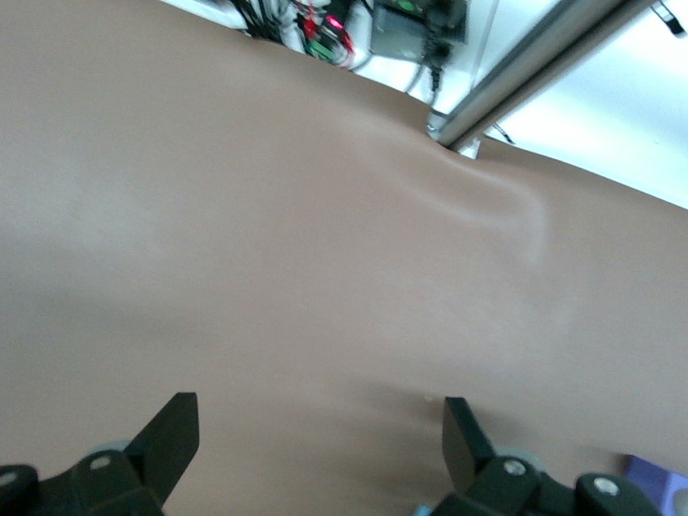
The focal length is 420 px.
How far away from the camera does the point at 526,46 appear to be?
0.343 meters

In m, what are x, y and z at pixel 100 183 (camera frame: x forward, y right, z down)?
(0.492, -0.294, -0.094)

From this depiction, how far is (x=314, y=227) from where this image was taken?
0.528 meters

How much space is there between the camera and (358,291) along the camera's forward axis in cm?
53.0

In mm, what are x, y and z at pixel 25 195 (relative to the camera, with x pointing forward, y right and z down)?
(478, -373, -78)

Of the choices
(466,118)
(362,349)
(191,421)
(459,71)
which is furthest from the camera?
(459,71)

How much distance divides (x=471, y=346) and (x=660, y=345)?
0.294 m

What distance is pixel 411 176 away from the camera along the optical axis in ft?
1.815

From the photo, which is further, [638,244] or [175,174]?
[638,244]

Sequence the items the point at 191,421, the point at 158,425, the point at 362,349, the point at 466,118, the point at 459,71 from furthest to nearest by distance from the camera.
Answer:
1. the point at 459,71
2. the point at 362,349
3. the point at 466,118
4. the point at 191,421
5. the point at 158,425

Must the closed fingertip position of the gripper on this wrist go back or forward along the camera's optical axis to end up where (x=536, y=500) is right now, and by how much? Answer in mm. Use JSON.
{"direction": "back", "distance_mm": 67}

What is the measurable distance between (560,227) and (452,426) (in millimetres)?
529

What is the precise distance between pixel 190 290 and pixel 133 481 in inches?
16.76

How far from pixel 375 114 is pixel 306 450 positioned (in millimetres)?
437

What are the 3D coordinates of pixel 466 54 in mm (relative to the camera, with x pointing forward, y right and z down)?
(582, 167, -293)

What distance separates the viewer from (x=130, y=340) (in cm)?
48.4

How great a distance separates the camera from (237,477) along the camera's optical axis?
1.606ft

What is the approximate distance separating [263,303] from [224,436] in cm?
16.4

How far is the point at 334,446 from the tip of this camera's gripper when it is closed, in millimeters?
384

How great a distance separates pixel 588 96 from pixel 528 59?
33.8cm

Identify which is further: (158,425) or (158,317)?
(158,317)

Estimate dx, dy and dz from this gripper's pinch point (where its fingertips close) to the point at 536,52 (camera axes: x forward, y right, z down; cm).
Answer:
(16.4, 16.1, -23.0)

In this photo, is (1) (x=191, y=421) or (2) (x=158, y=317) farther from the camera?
(2) (x=158, y=317)

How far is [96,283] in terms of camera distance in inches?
19.00

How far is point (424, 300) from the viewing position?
0.543 m

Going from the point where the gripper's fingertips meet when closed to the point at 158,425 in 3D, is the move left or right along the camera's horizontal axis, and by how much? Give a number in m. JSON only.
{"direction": "left", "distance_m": 0.046}

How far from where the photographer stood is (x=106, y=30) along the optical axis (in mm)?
506
